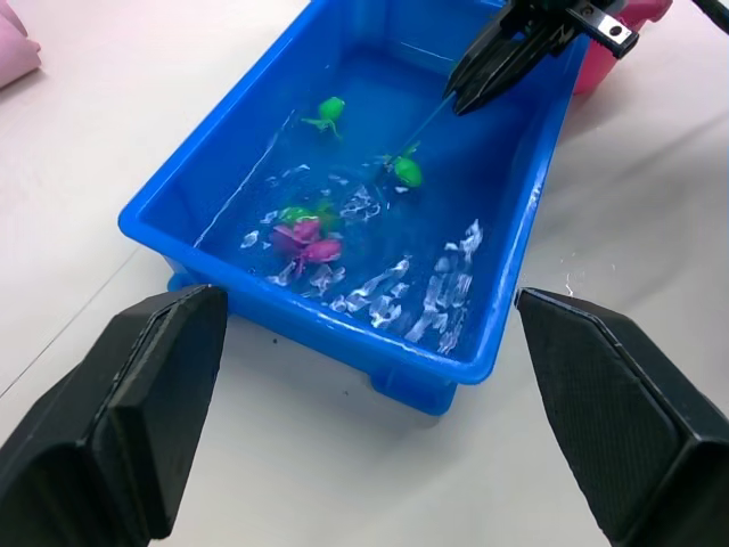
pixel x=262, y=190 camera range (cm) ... 29
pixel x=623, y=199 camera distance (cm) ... 34
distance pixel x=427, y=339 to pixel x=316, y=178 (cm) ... 13
